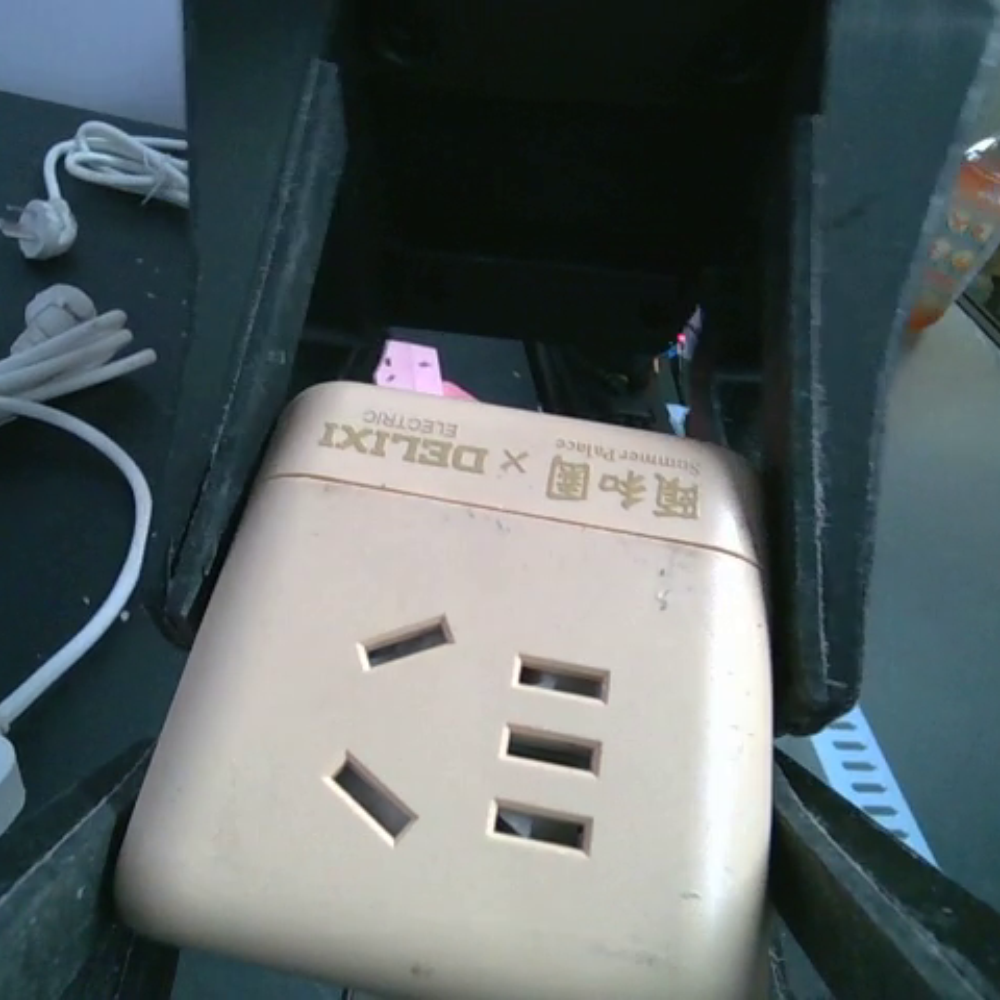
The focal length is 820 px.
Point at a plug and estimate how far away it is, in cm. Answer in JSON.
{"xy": [465, 759], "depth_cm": 6.9}
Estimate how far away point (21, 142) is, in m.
0.599
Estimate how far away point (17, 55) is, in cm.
67.2
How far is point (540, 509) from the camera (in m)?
0.089
